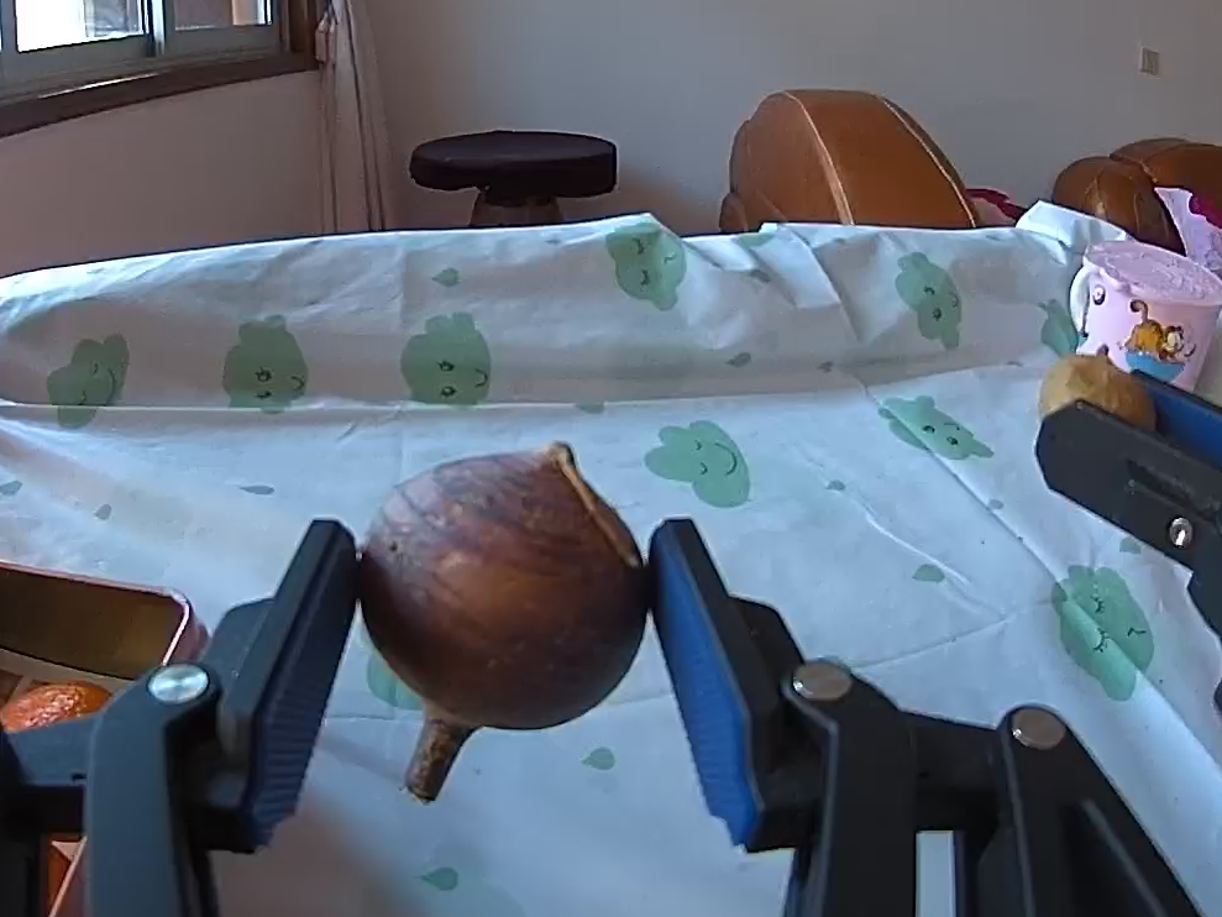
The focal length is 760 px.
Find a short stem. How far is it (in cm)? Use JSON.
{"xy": [442, 735], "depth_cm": 11.6}
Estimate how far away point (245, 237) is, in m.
1.98
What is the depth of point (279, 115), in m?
2.07
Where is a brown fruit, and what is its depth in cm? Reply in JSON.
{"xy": [504, 591], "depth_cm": 10.4}
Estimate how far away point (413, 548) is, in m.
0.11
